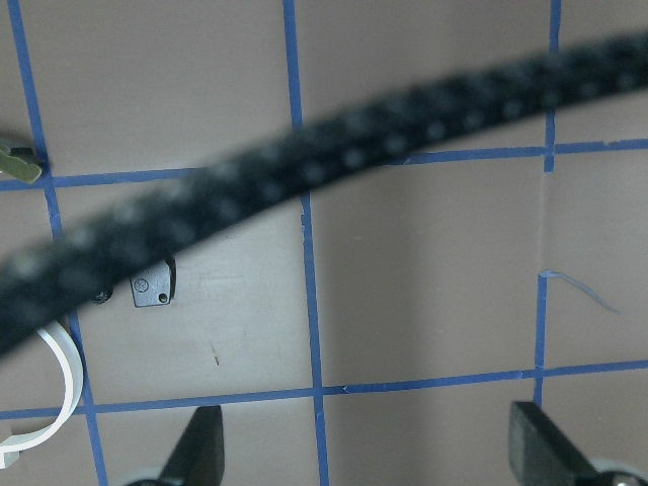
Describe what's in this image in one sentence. A grey-beige surface marked into a grid with blue tape, with a blurry black speckled cable crossing close to the camera, a few small parts including a curved white piece at the left, and dark gripper fingertips at the bottom edge.
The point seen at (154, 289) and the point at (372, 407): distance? Roughly 26.2 centimetres.
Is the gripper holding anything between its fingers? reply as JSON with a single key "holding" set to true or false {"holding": false}
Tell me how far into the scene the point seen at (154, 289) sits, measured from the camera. Roughly 46.1 centimetres.
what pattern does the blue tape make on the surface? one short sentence It forms a grid of rectangular cells.
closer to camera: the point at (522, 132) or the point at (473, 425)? The point at (522, 132).
